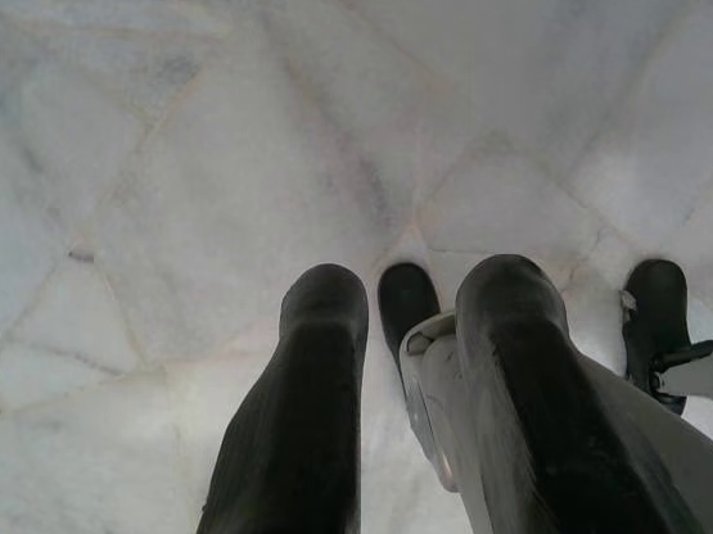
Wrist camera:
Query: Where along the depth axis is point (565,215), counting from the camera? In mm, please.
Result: around 585 millimetres
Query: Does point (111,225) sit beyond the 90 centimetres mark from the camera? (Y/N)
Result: N
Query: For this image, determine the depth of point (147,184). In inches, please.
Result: around 23.8 inches
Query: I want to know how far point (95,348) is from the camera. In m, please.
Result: around 0.629 metres
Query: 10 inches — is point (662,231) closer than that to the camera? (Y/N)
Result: N
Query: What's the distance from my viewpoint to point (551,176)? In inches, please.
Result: around 22.9 inches
